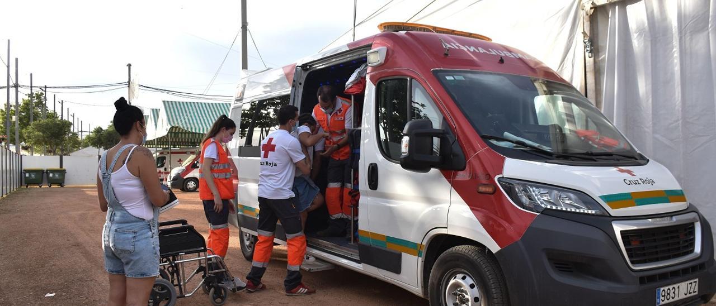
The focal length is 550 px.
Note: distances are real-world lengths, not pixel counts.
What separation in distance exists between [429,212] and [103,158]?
7.67 ft

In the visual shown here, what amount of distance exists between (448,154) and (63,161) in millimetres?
35083

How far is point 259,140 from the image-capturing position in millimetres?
6996

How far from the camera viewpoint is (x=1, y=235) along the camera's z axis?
33.5 feet

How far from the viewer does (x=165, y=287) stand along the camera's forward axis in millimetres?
4746

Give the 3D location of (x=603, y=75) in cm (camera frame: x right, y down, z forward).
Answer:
(302, -95, 675)

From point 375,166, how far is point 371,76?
857 millimetres

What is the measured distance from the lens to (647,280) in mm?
3445

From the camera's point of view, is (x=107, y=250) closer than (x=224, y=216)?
Yes

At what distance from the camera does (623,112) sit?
646 cm

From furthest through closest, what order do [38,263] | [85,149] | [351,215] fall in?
1. [85,149]
2. [38,263]
3. [351,215]

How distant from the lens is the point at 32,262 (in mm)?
7656

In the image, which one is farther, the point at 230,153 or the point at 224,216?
the point at 230,153

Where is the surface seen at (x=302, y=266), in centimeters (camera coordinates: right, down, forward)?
(-59, 121, 581)

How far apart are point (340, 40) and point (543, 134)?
25.0ft

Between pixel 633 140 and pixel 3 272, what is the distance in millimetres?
8063

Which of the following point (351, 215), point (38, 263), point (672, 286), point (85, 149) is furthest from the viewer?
point (85, 149)

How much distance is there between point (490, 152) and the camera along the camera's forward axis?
384 cm

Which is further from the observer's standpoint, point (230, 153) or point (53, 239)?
point (53, 239)

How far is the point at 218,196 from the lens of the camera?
20.2 feet

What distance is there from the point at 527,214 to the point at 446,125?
98cm

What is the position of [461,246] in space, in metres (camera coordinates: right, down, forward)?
(0.75, 0.68, 3.96)

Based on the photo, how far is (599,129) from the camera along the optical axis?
14.7 feet
